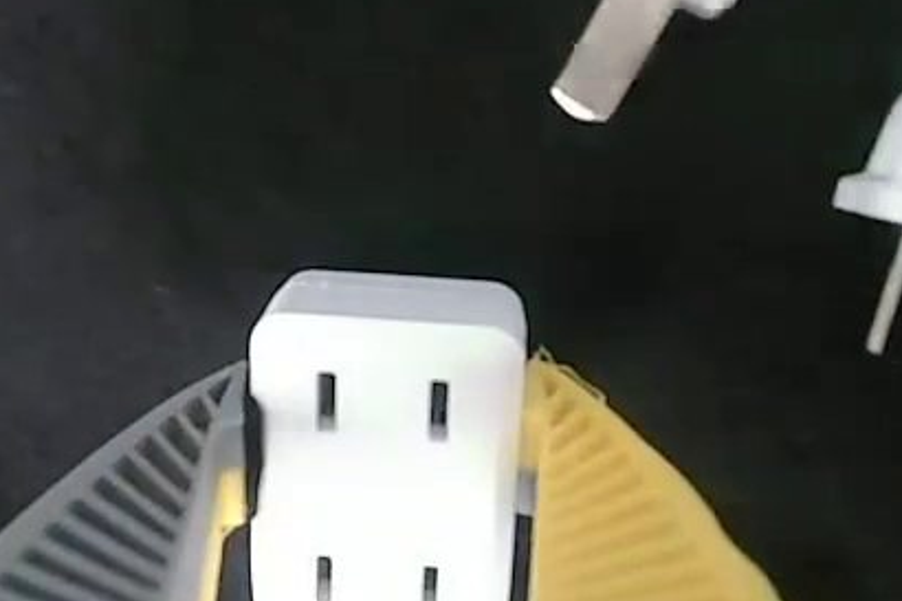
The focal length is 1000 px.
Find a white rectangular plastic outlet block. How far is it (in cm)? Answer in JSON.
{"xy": [386, 377], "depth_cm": 11.0}
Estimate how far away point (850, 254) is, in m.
0.123
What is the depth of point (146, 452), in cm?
10.8
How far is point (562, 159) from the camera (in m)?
0.125
